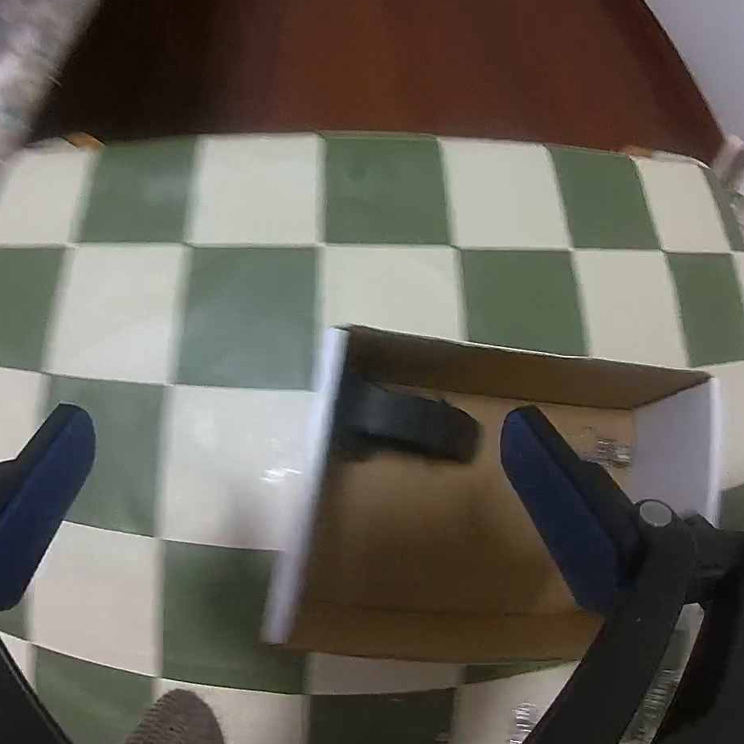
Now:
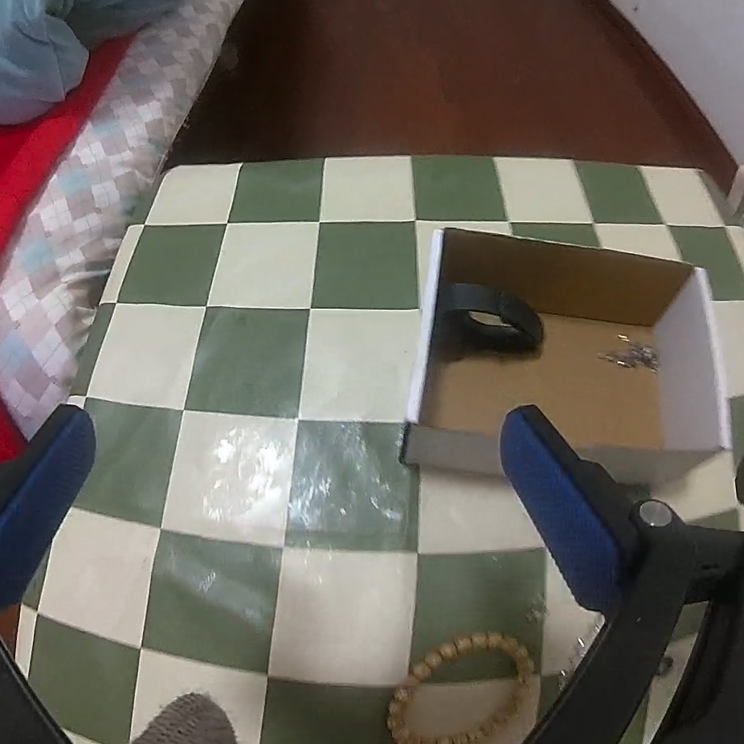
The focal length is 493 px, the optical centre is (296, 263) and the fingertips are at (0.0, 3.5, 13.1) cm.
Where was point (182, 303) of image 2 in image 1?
[20, 365]
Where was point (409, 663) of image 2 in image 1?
out of view
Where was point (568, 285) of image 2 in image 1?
[521, 378]
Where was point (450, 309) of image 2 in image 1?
[354, 425]
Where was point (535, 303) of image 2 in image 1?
[478, 391]
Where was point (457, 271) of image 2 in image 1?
[365, 369]
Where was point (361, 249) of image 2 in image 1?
[244, 288]
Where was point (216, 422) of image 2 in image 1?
[65, 530]
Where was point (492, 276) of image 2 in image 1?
[414, 374]
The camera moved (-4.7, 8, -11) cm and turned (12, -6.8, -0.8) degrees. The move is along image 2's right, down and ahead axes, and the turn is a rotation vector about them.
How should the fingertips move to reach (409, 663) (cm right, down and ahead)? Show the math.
Same point in image 1: out of view, so can't triangulate
Estimated depth ≈ 19.4 cm
Right of the camera ≈ 6.0 cm
Down from the camera ≈ 21.4 cm
From the fingertips = (right, down, depth) - fingertips = (6.0, 21.4, 19.4) - (0.0, 3.5, 13.1) = (6.0, 17.9, 6.3) cm
If I closed now, would that point be between the fingertips? no
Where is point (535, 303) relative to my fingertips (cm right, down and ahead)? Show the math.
Same point in image 1: (478, 391)
Lens distortion: large, but it mostly cancels out here
Without the rotation = (478, 391) rotated by (-12, 6.8, 0.8) degrees = (565, 524)
Parallax in y = 524 - 303 = 221 px
Pixels from centre = 524 - 263 = 261 px
Depth = (focal length * move down - pixels from centre * move ahead) / parallax = (493 * 8 - 261 * (-11)) / 221 = (3944 - (-2871)) / 221 = 6815 / 221 = 30.8 cm
Right of the camera ≈ 16.3 cm
Down from the camera ≈ 2.7 cm
From the fingertips = (right, down, depth) - fingertips = (16.3, 2.7, 30.8) - (0.0, 3.5, 13.1) = (16.3, -0.8, 17.7) cm
If I closed now, would that point be between the fingertips? no
